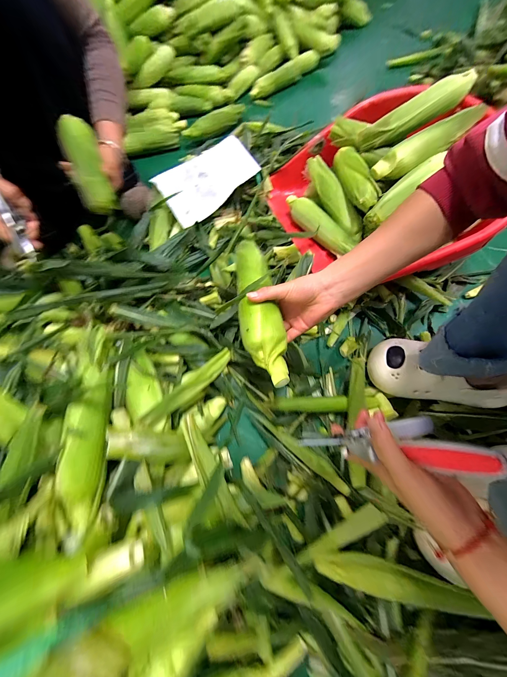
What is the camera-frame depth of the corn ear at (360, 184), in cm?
54.9
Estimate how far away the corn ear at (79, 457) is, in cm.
35.2
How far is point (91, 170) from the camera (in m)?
0.461
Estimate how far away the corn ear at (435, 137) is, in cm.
49.6
